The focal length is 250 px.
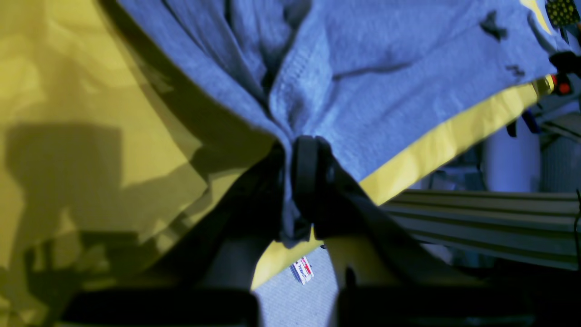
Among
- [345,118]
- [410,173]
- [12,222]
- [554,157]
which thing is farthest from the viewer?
[554,157]

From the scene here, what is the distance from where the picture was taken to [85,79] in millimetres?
122

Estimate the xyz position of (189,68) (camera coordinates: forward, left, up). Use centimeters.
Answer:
(12.7, 5.5, 5.0)

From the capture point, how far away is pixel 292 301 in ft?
3.52

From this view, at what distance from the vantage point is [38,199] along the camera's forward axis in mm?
113

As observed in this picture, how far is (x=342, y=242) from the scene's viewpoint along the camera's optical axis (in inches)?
3.51

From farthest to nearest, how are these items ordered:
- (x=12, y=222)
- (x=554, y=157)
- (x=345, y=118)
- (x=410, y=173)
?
(x=554, y=157)
(x=410, y=173)
(x=345, y=118)
(x=12, y=222)

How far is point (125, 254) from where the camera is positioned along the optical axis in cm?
12.8

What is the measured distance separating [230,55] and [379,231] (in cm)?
11.8

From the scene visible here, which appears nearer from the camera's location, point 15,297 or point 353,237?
point 353,237

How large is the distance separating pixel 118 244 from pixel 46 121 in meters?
0.07

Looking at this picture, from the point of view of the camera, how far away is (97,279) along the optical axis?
123 mm

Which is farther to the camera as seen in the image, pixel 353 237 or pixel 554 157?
pixel 554 157

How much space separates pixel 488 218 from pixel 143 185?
36.2cm

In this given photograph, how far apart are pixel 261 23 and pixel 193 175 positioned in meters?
0.10

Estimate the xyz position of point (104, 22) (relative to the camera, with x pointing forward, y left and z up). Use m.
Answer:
(0.125, 0.098, 0.074)

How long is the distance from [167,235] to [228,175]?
0.157 ft

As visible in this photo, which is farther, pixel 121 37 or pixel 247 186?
pixel 121 37

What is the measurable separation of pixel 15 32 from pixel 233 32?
0.10 meters

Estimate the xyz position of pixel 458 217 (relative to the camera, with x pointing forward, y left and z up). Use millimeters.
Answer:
(329, -218, -69)

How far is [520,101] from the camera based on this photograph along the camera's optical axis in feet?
1.40

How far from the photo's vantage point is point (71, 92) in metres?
0.12

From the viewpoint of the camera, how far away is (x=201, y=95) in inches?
5.84
